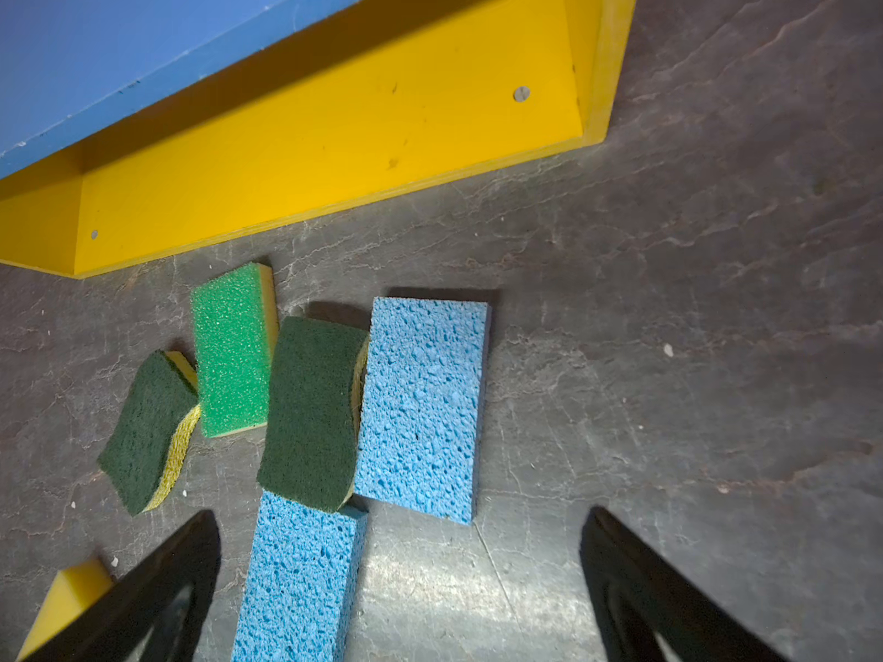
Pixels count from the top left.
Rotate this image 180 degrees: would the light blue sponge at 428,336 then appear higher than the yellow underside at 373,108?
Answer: yes
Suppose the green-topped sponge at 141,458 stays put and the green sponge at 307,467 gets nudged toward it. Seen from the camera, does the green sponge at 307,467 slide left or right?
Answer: left
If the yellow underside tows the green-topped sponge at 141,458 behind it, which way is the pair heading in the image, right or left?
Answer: right
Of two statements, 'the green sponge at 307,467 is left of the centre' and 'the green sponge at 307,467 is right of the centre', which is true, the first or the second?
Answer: the first
